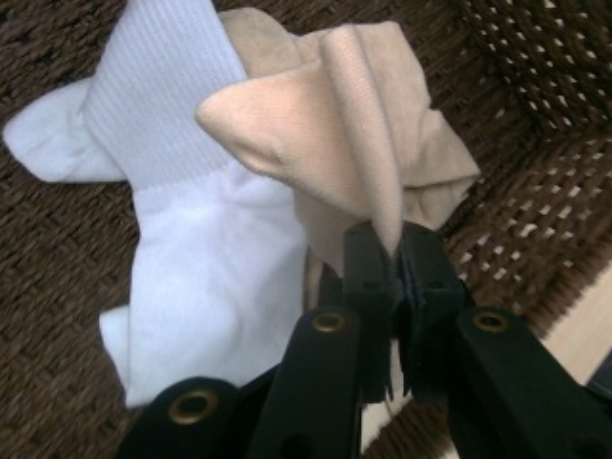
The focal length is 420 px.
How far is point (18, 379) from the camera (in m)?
0.184
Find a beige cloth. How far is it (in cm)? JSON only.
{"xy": [329, 127], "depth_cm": 11.1}
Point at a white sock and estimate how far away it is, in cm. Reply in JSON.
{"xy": [218, 270], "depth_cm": 19.3}
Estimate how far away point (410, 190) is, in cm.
22.0
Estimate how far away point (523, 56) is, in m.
0.232
